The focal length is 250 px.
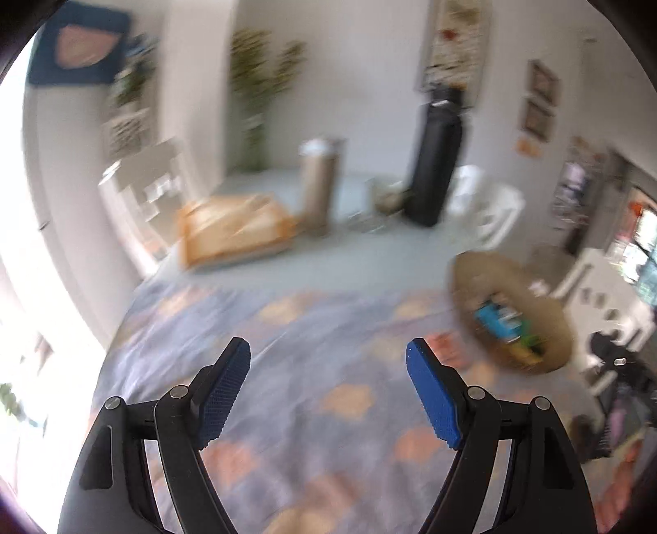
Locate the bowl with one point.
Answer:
(550,311)

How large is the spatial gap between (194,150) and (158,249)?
38.7 cm

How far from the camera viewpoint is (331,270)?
1.383 feet

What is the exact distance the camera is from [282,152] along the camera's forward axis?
889 mm

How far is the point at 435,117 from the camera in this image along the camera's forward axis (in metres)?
0.472

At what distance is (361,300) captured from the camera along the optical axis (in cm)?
37.2

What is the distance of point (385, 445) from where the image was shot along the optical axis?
204mm

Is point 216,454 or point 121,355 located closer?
point 216,454

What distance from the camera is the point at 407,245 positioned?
0.534 metres

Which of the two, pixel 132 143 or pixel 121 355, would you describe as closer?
pixel 121 355

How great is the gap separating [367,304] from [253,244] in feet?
0.668

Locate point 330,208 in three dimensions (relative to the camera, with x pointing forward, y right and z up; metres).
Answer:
(0.487, 0.009, 0.130)

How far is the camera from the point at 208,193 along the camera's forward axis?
0.776 m

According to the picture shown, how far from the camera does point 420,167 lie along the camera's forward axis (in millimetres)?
564

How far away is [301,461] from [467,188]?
1021 millimetres

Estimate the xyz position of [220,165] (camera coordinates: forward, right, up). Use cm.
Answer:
(72.7, -34.7, 35.9)

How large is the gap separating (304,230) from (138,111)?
73.5 centimetres

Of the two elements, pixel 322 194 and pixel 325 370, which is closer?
pixel 325 370
